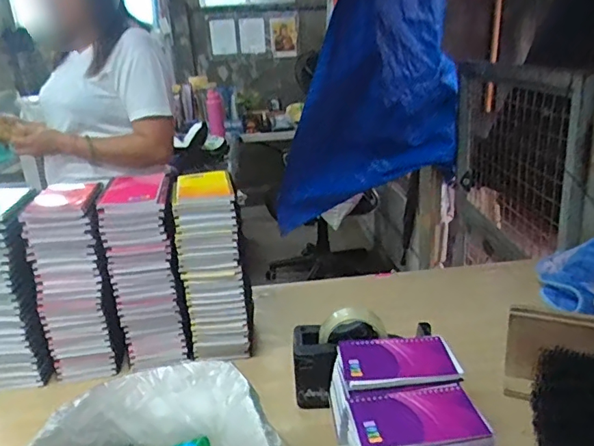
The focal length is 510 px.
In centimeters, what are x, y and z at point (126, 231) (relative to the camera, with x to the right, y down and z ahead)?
(-24.5, 1.2, 73.5)

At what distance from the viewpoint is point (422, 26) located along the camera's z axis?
1.978 m

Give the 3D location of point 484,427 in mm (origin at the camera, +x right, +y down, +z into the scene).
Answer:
(191, 208, 517)

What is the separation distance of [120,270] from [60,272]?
3.36 inches

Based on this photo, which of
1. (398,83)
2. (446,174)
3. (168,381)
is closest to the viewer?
(168,381)

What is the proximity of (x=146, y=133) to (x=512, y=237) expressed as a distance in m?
1.373

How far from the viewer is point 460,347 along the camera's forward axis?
2.932 feet

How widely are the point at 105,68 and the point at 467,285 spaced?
1.104m

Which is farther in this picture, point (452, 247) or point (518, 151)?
point (452, 247)

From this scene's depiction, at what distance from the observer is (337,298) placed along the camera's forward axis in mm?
1098

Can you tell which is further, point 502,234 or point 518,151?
point 502,234

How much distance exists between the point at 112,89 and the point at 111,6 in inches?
9.59

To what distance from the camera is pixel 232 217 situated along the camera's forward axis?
75.1 centimetres

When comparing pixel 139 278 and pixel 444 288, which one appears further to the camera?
pixel 444 288

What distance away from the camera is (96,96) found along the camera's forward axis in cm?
142.4

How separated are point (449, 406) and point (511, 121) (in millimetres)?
1225

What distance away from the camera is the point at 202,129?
9.481 feet

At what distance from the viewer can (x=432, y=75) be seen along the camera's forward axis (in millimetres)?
2056

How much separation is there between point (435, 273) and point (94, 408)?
78.9 cm

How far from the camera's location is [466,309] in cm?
106.1

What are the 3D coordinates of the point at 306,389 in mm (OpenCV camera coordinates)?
(14, 232, 711)

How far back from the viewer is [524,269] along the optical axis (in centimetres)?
119.0

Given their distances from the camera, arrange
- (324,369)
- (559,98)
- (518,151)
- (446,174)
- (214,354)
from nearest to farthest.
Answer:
(324,369) → (214,354) → (559,98) → (518,151) → (446,174)
